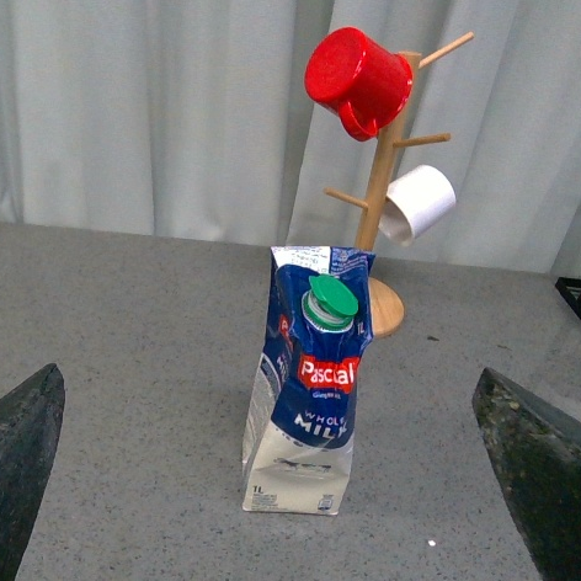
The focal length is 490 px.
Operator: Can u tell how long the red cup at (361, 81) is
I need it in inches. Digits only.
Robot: 3.6
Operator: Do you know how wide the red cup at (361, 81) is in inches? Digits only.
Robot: 2.6
